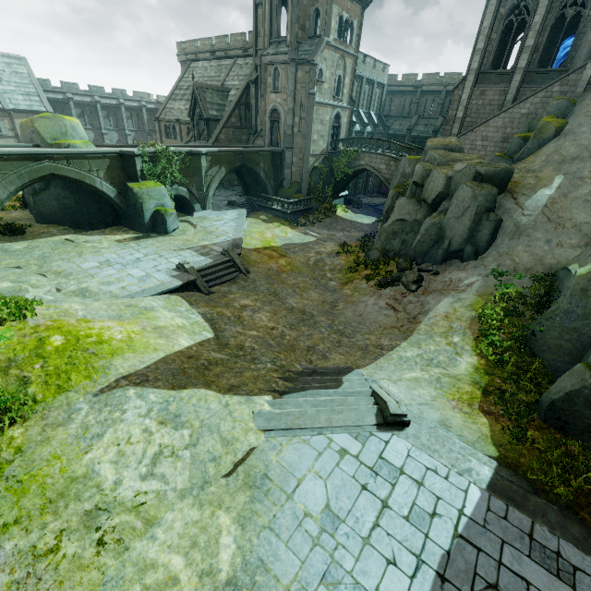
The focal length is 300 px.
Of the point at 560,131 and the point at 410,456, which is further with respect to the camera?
the point at 560,131

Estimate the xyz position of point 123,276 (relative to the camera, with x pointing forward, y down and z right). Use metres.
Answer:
(14.78, -0.95, -8.61)

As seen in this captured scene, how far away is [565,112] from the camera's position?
19516 mm

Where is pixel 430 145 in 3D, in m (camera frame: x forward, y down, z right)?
(20.69, -10.51, 9.47)

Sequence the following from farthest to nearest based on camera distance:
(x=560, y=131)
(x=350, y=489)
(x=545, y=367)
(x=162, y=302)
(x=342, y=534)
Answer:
(x=560, y=131)
(x=162, y=302)
(x=545, y=367)
(x=350, y=489)
(x=342, y=534)

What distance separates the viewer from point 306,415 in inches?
328

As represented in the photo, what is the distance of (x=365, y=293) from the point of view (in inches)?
667

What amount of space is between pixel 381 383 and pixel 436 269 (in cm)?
859

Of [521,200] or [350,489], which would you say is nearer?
[350,489]

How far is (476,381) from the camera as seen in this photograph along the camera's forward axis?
10.6m

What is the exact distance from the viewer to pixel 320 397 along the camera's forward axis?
936 centimetres

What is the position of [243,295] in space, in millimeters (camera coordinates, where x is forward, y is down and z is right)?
(15633, 24, -2760)

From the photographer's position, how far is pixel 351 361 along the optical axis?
12000mm

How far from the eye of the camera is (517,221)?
14.9 m

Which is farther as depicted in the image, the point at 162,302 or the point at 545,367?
the point at 162,302

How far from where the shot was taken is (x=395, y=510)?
645cm

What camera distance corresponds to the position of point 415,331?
13320mm

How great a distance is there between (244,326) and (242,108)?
30747 mm

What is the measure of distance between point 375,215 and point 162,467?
34.1 meters

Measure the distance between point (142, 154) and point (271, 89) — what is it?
659 inches

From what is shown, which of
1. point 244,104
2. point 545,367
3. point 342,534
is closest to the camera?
point 342,534

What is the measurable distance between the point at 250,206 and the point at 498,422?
26983 millimetres

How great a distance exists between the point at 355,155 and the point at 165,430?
1199 inches
